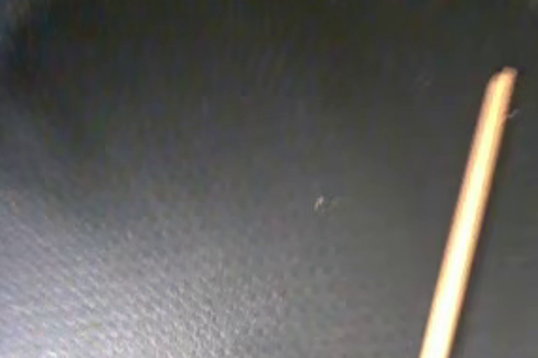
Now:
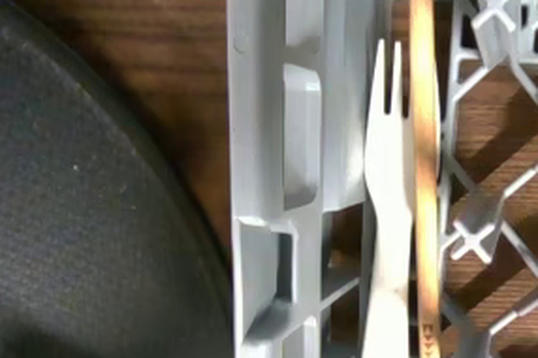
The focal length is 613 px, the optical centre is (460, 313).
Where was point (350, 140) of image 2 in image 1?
out of view
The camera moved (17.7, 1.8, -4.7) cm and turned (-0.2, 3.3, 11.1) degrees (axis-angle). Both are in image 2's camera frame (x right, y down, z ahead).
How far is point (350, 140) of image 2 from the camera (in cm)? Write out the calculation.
In image 1: out of view, so can't triangulate
Depth by eye ~ 20.2 cm
